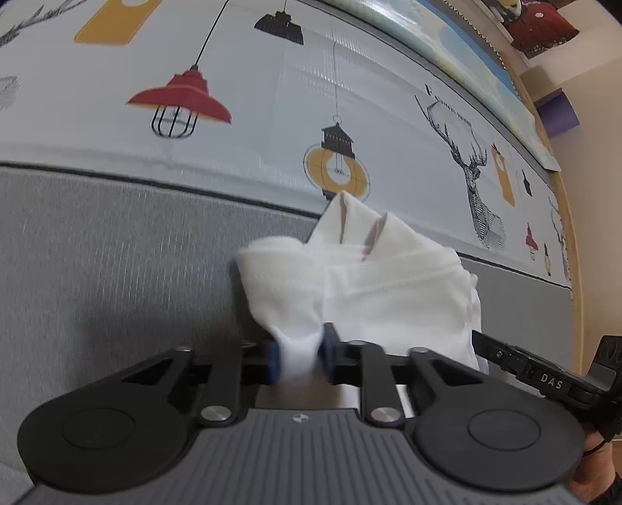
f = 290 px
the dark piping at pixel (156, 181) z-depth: 17 centimeters.
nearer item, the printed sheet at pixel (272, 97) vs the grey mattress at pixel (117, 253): The grey mattress.
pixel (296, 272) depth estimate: 17 centimeters.
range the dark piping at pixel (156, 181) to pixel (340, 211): 13 centimeters.
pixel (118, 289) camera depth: 15 centimeters.
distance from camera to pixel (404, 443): 5 centimeters.
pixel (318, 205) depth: 22 centimeters.
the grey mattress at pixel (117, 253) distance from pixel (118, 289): 2 centimeters.
